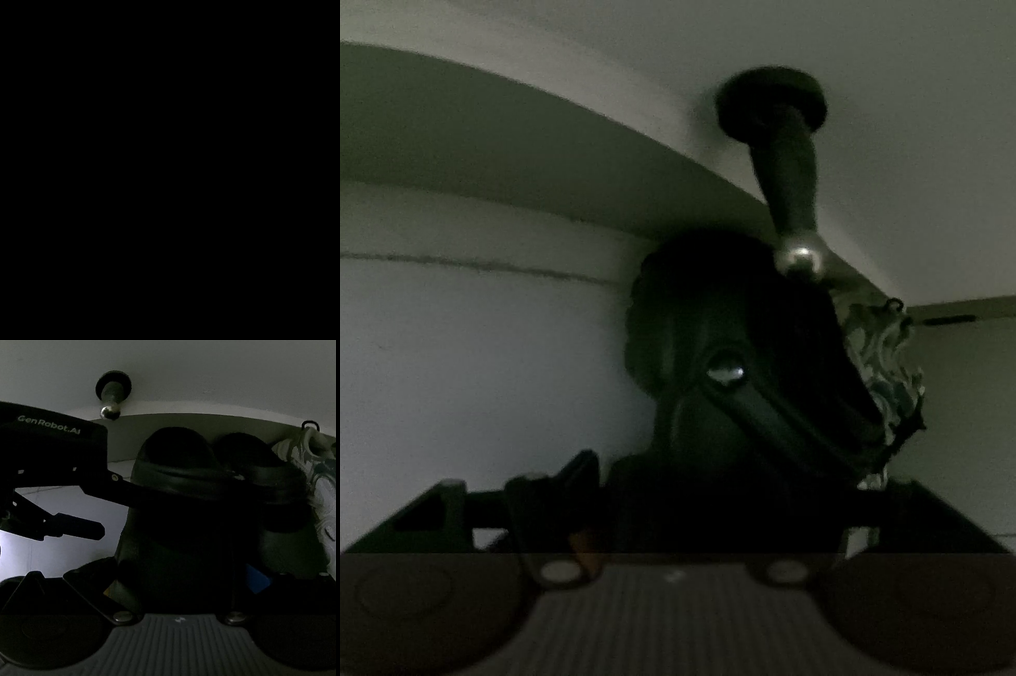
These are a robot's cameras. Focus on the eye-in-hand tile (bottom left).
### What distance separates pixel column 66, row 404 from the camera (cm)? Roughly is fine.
17cm

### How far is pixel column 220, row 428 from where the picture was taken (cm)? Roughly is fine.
21cm

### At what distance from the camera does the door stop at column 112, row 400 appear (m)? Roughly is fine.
0.16m

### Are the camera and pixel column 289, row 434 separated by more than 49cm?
No

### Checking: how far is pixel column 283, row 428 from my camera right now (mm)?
207mm

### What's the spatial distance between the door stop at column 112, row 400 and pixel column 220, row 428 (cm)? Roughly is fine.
12cm

